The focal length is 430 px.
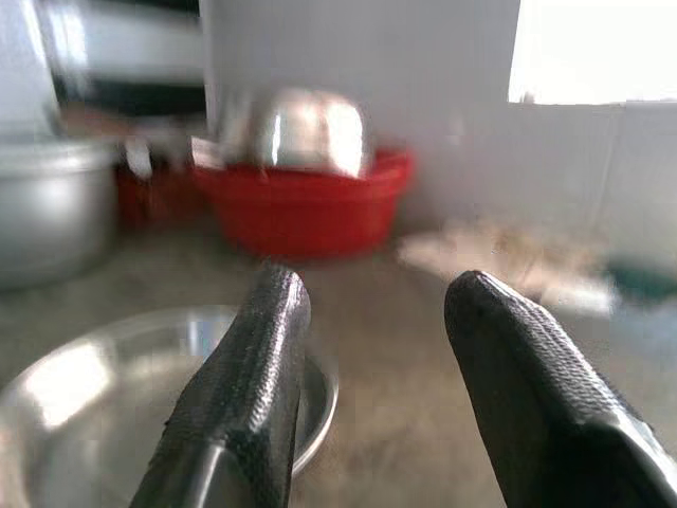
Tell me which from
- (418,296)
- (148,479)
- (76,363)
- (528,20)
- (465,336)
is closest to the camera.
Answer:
(148,479)

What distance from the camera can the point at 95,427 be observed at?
0.244 meters

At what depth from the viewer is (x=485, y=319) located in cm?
8.2

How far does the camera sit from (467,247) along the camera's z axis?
0.535 metres

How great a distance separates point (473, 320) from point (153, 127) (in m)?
0.892

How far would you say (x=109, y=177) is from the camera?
45.7 centimetres

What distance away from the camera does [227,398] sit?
2.29 inches

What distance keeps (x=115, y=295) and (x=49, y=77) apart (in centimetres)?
50.2

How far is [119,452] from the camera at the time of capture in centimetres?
22.8

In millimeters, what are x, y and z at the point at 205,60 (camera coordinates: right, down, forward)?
(-280, -390, 888)

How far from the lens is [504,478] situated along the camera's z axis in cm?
7.1

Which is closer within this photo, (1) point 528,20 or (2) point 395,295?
(2) point 395,295

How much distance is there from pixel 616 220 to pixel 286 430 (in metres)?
0.550

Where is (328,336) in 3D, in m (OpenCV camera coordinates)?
(-0.010, 0.070, 0.346)

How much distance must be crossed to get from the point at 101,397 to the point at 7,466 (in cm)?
6.5

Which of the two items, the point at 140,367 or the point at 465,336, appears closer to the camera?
the point at 465,336

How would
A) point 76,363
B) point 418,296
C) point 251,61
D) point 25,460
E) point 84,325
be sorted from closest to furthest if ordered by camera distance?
point 25,460, point 76,363, point 84,325, point 418,296, point 251,61

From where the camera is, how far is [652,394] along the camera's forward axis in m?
0.282

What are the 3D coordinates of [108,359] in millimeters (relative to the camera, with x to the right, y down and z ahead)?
(-145, 69, 266)

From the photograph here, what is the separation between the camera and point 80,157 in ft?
1.329

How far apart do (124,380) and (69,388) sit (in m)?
0.030

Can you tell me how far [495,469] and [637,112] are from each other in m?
0.530

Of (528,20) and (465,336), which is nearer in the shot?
(465,336)
